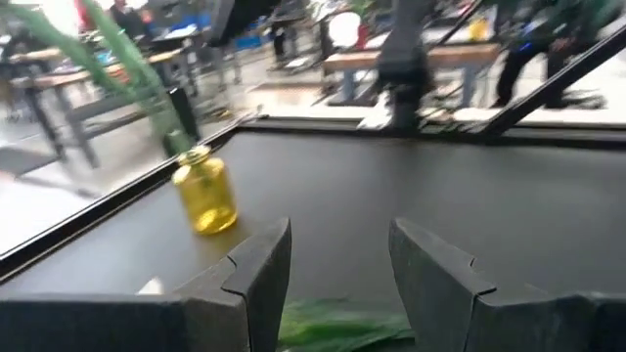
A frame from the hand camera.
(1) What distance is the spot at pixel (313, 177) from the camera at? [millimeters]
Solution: Approx. 497 mm
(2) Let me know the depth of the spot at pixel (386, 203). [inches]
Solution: Approx. 16.2 in
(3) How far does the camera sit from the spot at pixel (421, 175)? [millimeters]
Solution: Approx. 462 mm
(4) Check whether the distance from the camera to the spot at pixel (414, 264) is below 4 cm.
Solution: No
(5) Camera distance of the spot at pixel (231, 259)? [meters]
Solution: Approx. 0.073 m
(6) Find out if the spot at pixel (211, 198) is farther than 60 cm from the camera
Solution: No
